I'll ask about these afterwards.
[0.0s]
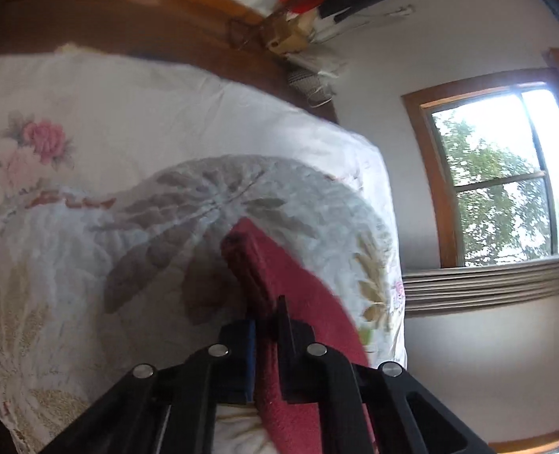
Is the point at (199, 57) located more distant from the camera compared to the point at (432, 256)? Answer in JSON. {"estimate": false}
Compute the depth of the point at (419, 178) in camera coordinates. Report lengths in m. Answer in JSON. {"estimate_m": 1.62}
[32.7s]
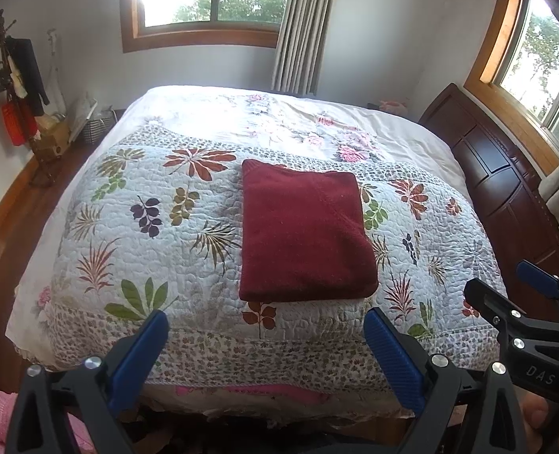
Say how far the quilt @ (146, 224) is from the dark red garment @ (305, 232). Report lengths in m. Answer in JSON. {"estimate_m": 0.30}
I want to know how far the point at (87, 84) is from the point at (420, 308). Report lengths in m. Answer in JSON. {"estimate_m": 2.88}
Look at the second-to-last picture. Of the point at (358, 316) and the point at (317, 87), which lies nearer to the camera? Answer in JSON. {"estimate": "point at (358, 316)"}
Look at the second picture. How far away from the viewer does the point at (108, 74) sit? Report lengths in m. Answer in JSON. {"estimate_m": 1.50}
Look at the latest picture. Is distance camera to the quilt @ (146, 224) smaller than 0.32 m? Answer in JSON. {"estimate": false}
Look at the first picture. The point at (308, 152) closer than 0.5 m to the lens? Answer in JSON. {"estimate": false}
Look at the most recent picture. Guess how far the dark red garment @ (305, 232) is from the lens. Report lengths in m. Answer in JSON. {"estimate_m": 0.41}
